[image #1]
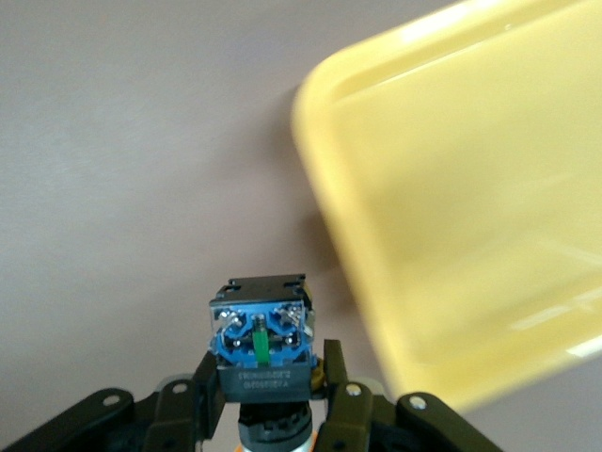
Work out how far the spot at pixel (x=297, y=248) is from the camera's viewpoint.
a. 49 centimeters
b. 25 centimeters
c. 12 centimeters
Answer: b
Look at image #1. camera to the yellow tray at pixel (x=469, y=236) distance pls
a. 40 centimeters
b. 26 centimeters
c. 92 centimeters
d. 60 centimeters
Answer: b
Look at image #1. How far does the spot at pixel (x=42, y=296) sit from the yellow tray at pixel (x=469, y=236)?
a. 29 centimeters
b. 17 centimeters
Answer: a
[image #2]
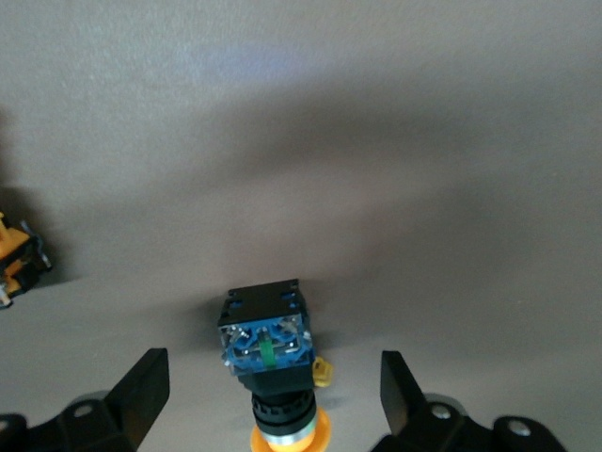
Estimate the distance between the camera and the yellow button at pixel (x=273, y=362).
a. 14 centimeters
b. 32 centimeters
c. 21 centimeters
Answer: a
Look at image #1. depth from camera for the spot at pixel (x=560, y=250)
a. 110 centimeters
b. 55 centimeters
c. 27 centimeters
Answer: c
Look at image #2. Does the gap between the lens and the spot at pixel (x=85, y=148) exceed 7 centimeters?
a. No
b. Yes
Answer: b
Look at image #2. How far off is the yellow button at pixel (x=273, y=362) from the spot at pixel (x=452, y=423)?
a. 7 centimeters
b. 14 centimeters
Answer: a
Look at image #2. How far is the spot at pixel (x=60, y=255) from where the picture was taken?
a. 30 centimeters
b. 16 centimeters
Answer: b
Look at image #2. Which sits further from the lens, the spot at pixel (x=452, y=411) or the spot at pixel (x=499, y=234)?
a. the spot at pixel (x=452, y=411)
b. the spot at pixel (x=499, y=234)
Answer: b
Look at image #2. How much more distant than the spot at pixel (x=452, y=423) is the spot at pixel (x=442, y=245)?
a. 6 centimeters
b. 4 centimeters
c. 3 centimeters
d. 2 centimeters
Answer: a
